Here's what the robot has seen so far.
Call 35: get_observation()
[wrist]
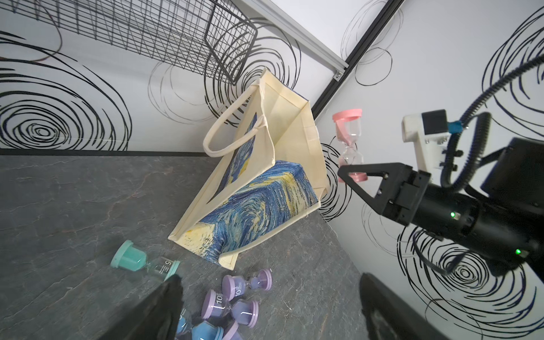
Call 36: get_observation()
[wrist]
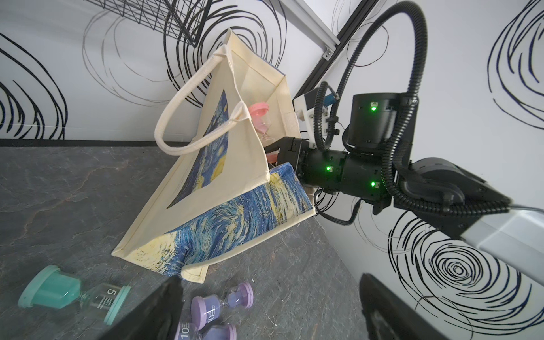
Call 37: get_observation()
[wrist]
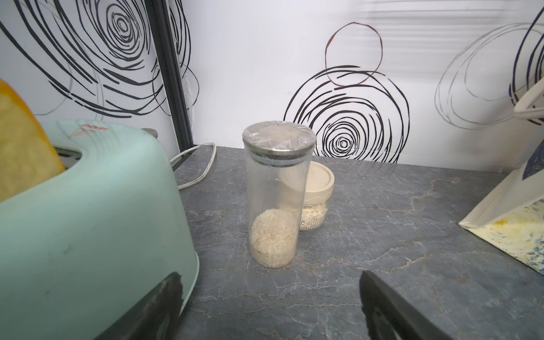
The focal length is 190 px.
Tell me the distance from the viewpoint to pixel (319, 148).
around 525 millimeters
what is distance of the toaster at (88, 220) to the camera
around 94 millimeters
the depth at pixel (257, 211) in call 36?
around 262 millimeters
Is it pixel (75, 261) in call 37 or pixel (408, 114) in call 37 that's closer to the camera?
pixel (75, 261) in call 37
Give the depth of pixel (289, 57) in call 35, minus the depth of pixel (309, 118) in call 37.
80 millimeters
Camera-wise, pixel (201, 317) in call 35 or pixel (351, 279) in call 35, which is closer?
pixel (201, 317) in call 35
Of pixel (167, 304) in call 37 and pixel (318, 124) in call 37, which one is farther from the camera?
pixel (318, 124) in call 37
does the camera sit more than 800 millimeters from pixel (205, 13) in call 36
no
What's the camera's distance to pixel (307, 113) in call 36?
around 310 millimeters
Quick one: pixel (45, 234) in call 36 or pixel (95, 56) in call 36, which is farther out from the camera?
pixel (95, 56) in call 36
